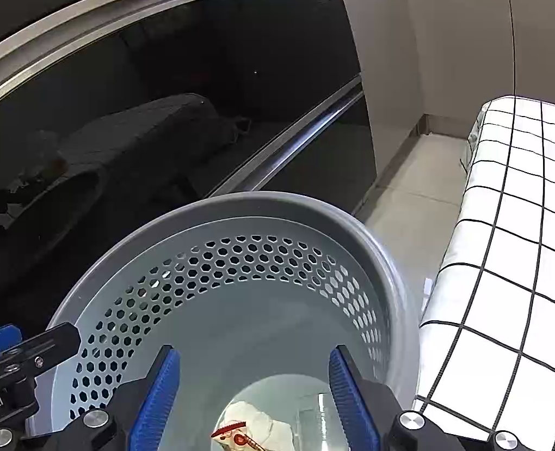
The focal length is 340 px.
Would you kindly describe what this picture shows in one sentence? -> A gripper with blue-padded fingers is held over a grey perforated bin containing a few discarded items, beside a glossy black panel and a white cloth with black grid lines.
What's the depth of the spot @ 122,124 in this frame in mm? Answer in JSON. -> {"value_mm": 323}
Depth estimate for point 536,201, please. In mm, please. Answer in JSON. -> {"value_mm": 219}
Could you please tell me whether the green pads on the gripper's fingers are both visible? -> Both pads are visible, but they are blue rather than green.
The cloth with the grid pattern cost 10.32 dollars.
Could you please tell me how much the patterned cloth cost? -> 10.32 dollars
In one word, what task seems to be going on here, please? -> Disposal
